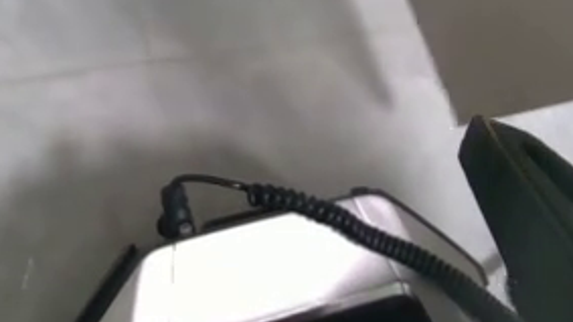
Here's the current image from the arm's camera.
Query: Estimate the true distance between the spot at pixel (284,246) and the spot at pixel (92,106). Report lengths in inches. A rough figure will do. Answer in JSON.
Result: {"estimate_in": 13}
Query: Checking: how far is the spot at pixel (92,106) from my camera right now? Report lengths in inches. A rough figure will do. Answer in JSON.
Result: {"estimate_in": 30}
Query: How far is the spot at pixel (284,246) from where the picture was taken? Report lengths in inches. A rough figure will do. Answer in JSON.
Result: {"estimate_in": 23}
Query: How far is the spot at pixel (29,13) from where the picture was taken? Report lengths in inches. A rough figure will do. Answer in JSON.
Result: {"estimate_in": 29}
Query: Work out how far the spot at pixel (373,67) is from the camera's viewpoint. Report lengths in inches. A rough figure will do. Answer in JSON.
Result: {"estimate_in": 37}
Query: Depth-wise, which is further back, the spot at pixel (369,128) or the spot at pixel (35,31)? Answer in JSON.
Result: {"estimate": "spot at pixel (369,128)"}
